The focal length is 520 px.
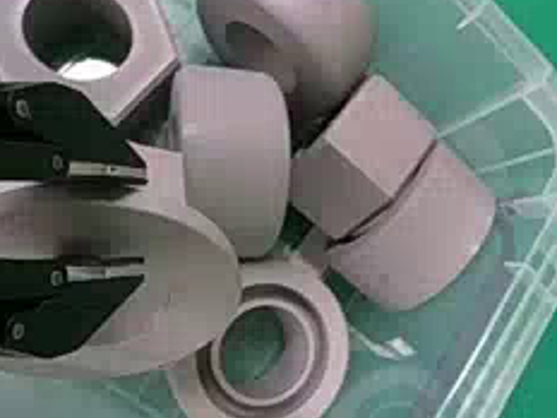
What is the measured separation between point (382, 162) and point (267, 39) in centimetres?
9.1

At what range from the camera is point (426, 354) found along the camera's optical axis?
248 millimetres

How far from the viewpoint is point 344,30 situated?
267 mm

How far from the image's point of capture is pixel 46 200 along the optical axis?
0.147 metres

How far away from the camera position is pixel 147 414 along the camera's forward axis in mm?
307

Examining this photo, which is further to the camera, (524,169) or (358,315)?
(358,315)

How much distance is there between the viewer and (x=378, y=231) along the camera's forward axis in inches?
10.64

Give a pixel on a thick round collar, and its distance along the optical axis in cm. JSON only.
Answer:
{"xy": [231, 162], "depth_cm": 24.4}

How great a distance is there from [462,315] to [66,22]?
269 millimetres

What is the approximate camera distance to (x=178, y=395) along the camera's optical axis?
0.872 feet

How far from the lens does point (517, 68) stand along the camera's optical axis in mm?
250

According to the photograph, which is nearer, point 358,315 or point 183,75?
point 183,75

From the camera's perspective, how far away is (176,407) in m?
0.313

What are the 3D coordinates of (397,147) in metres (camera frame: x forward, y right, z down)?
(0.274, 0.064, -0.033)

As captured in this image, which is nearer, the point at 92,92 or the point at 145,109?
the point at 92,92

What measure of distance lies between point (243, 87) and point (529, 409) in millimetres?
329

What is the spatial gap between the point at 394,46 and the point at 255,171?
11.7 centimetres

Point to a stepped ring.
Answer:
[318,354]

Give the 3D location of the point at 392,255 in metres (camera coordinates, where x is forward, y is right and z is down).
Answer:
(0.273, 0.062, 0.025)
